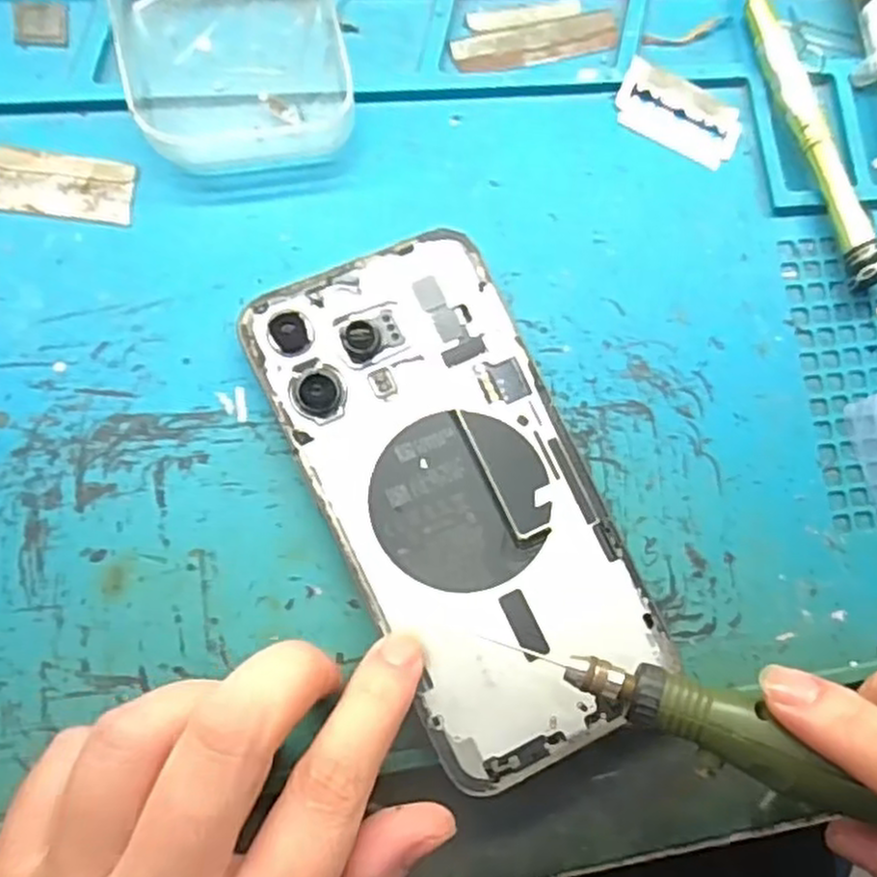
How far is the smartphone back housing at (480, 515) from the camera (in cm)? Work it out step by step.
Endpoints: (345, 263), (580, 750)
Physical span ≈ 16.0 cm
Span in pixels = √((580 - 345)² + (750 - 263)²) = 541 px
Focal length ≈ 750 px
Distance = focal length × physical span / span in pixels = 750 × 16.0 / 541 = 22.2 cm
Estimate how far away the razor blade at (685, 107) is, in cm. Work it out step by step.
Endpoints: (619, 86), (737, 144)
Physical span ≈ 4.4 cm
Span in pixels = √((737 - 619)² + (144 - 86)²) = 131 px
Distance = focal length × physical span / span in pixels = 750 × 4.4 / 131 = 25.2 cm
